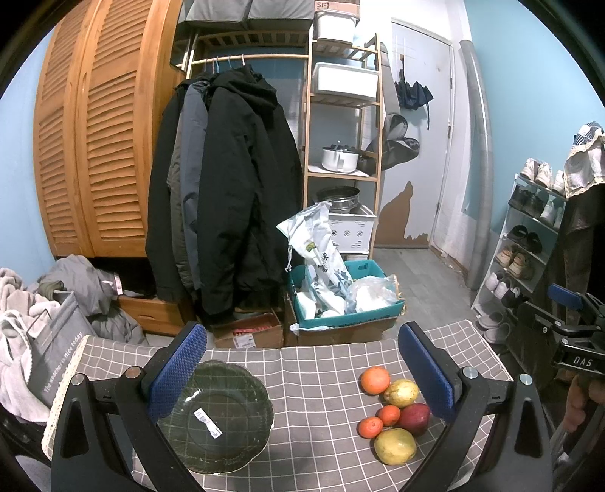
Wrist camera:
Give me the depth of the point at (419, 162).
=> 1582 mm.
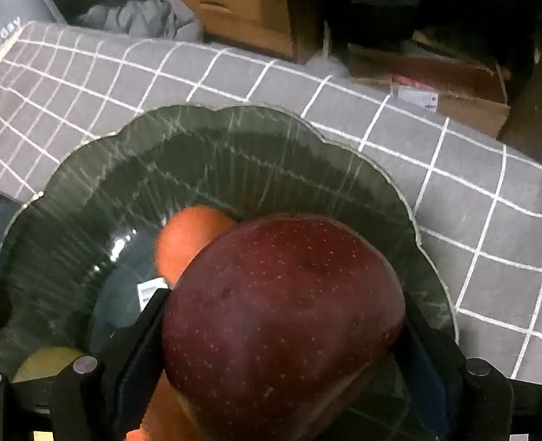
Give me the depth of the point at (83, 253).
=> 204 mm.
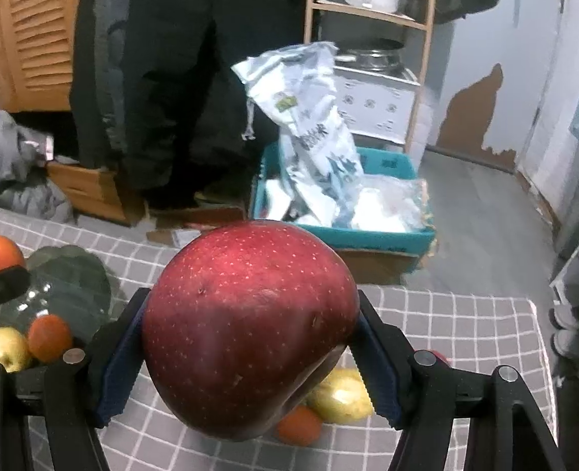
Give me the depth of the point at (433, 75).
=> 907 mm.
